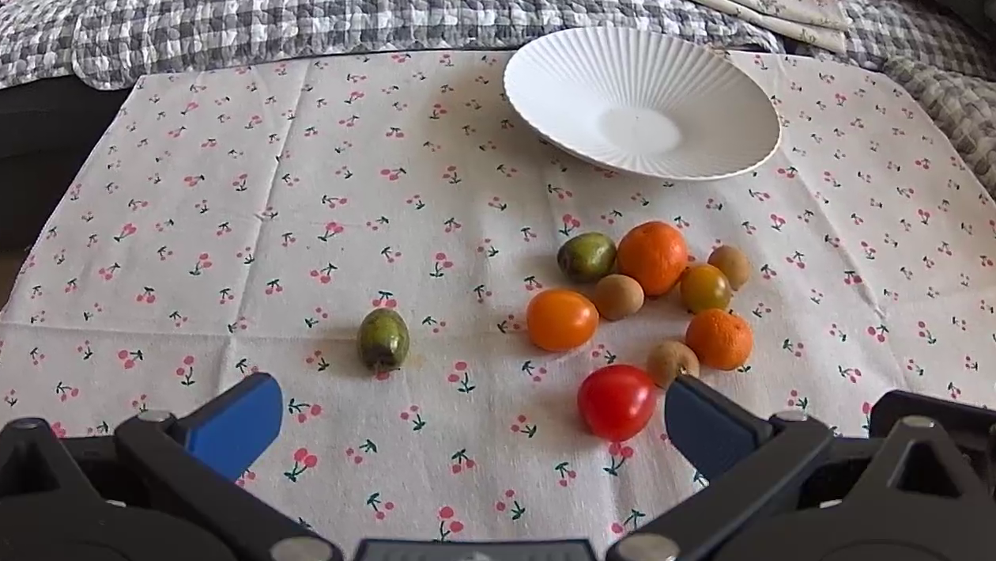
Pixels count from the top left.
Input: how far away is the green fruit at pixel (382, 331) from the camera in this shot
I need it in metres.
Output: Approx. 0.294 metres
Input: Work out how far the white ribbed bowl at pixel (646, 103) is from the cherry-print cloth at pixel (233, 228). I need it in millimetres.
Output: Approx. 340 millimetres
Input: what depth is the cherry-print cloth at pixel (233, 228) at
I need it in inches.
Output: Approx. 14.8 inches
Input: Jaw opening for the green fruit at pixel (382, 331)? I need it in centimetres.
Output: Approx. 2.6 centimetres
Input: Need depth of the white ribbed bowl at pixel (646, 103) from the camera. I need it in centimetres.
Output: Approx. 47.2 centimetres
